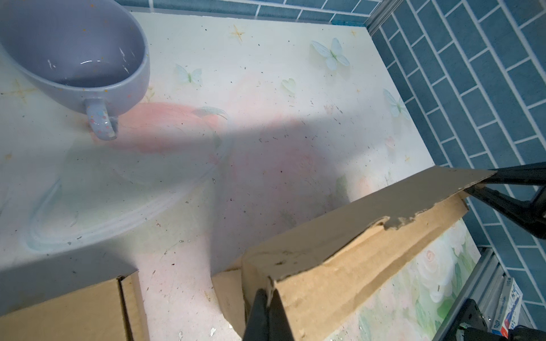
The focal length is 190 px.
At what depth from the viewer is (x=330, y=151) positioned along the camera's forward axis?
39.8 centimetres

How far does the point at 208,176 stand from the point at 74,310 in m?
0.182

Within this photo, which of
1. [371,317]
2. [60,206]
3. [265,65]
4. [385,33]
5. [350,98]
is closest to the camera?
[60,206]

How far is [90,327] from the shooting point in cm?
16.0

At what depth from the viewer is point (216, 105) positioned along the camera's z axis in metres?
0.319

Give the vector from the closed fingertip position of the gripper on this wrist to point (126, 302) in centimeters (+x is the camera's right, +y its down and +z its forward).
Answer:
(-12.5, 4.7, 7.9)

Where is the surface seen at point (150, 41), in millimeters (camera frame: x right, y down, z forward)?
(-181, -215, 303)

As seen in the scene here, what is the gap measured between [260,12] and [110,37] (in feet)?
1.113

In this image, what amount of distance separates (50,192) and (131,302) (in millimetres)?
152

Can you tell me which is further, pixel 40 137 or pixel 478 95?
pixel 478 95

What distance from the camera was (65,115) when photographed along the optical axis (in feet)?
0.765

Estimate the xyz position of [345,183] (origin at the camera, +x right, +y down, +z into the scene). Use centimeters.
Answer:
(16.5, -0.4, 39.2)

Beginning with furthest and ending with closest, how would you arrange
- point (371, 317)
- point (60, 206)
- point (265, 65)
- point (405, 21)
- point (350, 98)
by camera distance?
point (405, 21) → point (350, 98) → point (265, 65) → point (371, 317) → point (60, 206)

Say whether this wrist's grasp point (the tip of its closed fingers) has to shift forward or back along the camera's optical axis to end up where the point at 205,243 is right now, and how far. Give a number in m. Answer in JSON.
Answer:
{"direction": "forward", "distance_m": 0.166}

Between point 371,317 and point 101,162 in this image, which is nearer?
point 101,162

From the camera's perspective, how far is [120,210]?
23.2 centimetres

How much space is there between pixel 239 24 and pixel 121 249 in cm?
42.5

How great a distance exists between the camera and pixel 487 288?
49.7cm

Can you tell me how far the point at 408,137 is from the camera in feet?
1.750

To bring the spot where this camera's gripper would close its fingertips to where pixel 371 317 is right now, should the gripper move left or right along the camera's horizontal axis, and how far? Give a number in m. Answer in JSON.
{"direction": "right", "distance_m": 0.189}

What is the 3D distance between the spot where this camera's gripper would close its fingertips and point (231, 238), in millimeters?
188

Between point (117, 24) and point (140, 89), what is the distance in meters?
0.075

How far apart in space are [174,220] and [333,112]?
38.3 cm

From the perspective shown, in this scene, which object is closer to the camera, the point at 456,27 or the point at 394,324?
the point at 394,324

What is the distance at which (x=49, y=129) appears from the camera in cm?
22.4

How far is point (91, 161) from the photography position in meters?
0.232

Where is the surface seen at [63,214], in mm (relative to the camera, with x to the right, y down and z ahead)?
(-223, 28, 211)
